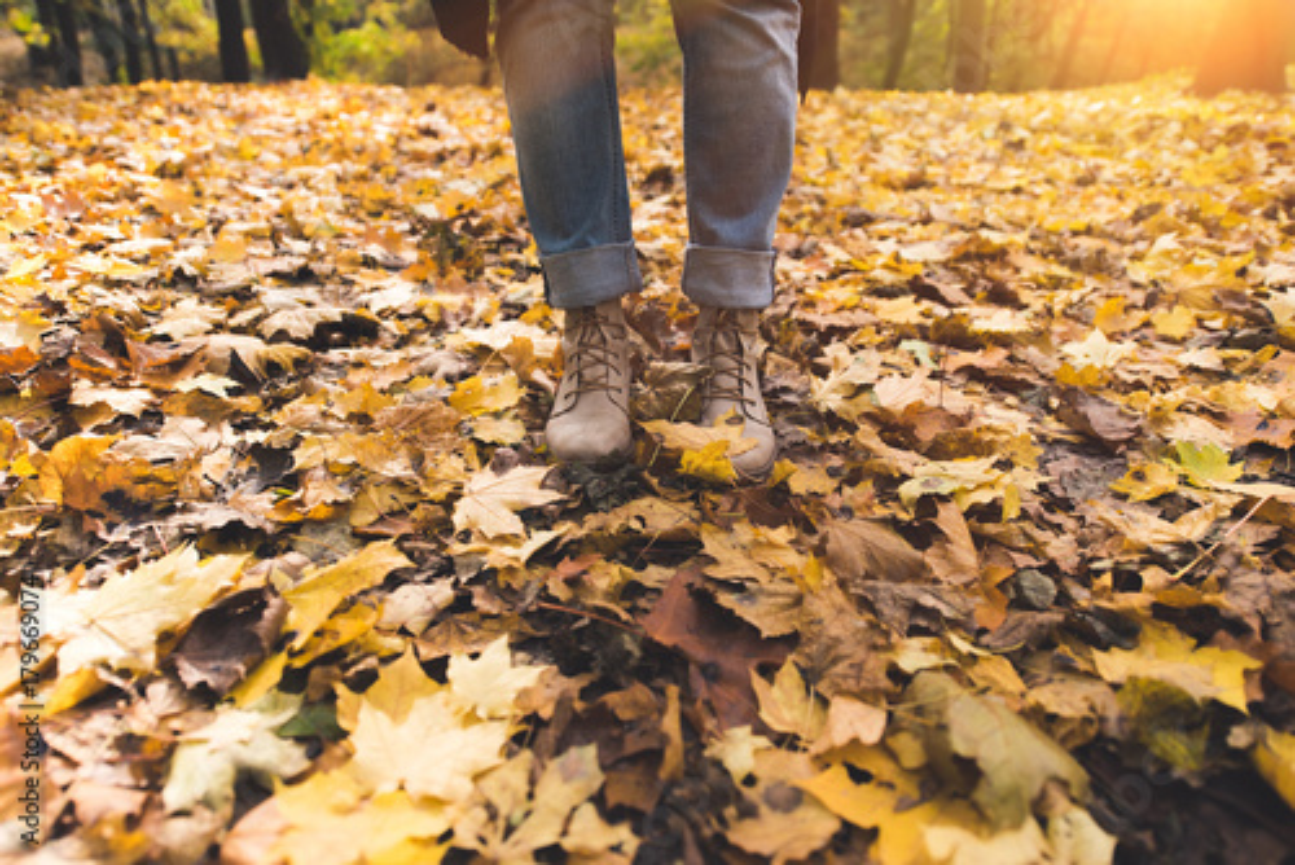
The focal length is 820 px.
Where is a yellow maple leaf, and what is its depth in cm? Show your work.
Pixel: (135, 612)
Endpoints: (58, 651), (247, 558)
Span in the image = sqrt((247 - 58)**2 + (651 - 558)**2) = 211 px
Real span ~ 19.8 cm
Depth = focal length * real span / span in the image = 820 * 19.8 / 211 = 76.9 cm
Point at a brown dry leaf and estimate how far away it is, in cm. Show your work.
Pixel: (713, 646)
Endpoints: (666, 586), (754, 721)
Span in the image = sqrt((754 - 666)**2 + (721 - 586)**2) = 161 px
Real span ~ 15.8 cm
Depth = focal length * real span / span in the image = 820 * 15.8 / 161 = 80.5 cm
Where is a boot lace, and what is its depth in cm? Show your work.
Pixel: (731, 363)
Endpoints: (723, 309), (739, 413)
Span in the image = sqrt((739 - 723)**2 + (413 - 309)**2) = 105 px
Real span ~ 14.5 cm
Depth = focal length * real span / span in the image = 820 * 14.5 / 105 = 113.2 cm
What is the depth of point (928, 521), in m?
0.962
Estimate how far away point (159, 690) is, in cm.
73.7
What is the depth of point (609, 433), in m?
1.074
